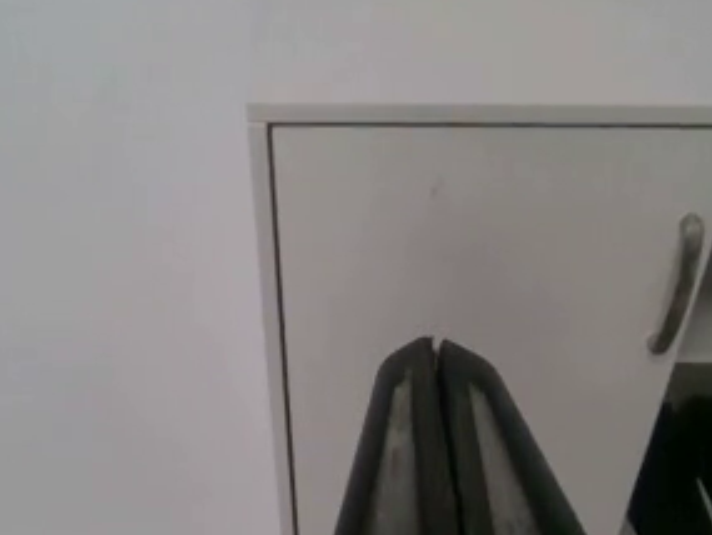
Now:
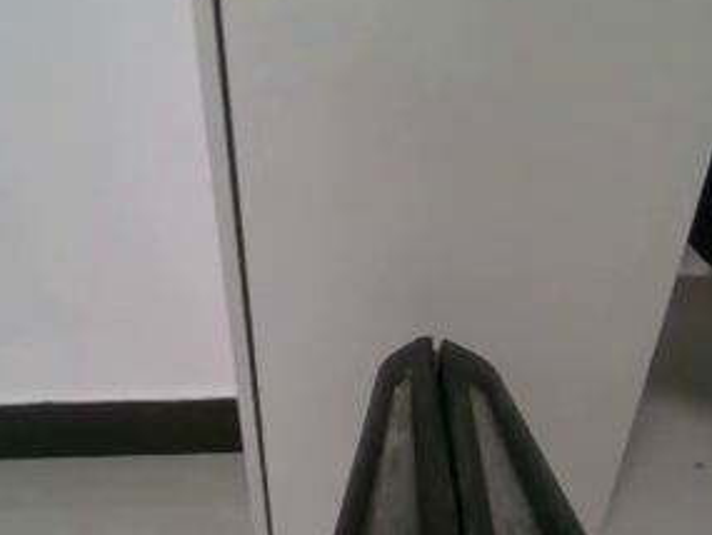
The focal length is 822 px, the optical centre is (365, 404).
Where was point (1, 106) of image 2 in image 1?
[109, 367]
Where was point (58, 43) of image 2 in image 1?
[156, 330]
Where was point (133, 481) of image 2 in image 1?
out of view
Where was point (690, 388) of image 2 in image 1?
out of view
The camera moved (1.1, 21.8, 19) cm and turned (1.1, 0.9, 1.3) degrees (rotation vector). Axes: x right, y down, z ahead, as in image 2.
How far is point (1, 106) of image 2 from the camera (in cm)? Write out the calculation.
Same point in image 1: (109, 367)
Lens distortion: small
Without the rotation = (109, 367) rotated by (-1.1, -0.9, -1.3) degrees = (94, 389)
Shift in y = 389 - 106 = 283 px
Pixels from centre = 389 - 404 = -15 px
Depth = (focal length * move down - pixels from centre * move ahead) / shift = (822 * 21.8 - (-15) * 19) / 283 = (17919.6 - (-285)) / 283 = 18204.6 / 283 = 64.3 cm
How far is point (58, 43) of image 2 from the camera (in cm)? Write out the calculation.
Same point in image 1: (156, 330)
Lens distortion: small
Without the rotation = (156, 330) rotated by (-1.1, -0.9, -1.3) degrees = (141, 351)
Shift in y = 351 - 43 = 308 px
Pixels from centre = 351 - 404 = -53 px
Depth = (focal length * move down - pixels from centre * move ahead) / shift = (822 * 21.8 - (-53) * 19) / 308 = (17919.6 - (-1007)) / 308 = 18926.6 / 308 = 61.4 cm
